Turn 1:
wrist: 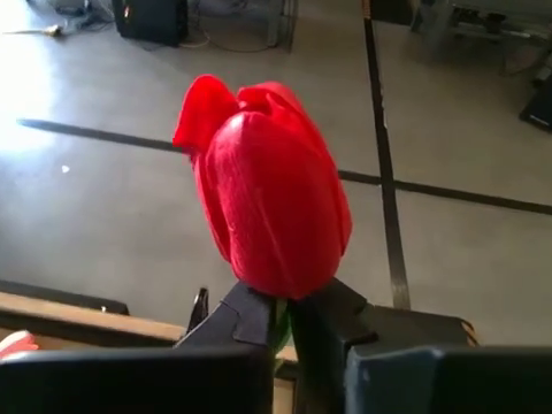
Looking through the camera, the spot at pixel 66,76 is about 7.5 ft away.
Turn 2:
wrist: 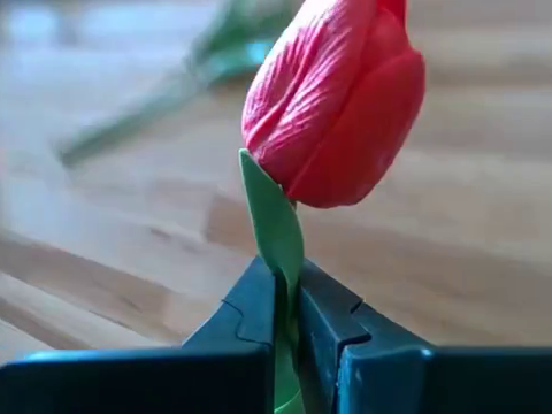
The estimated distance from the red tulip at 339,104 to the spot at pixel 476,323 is 0.6 ft.
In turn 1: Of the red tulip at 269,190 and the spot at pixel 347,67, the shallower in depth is the red tulip at 269,190.
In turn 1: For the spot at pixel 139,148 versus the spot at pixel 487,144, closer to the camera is the spot at pixel 139,148.
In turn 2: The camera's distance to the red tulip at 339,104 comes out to 0.3 ft.
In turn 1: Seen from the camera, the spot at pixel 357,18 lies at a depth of 11.2 ft.
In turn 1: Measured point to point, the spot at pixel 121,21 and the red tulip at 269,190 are 10.1 ft apart.
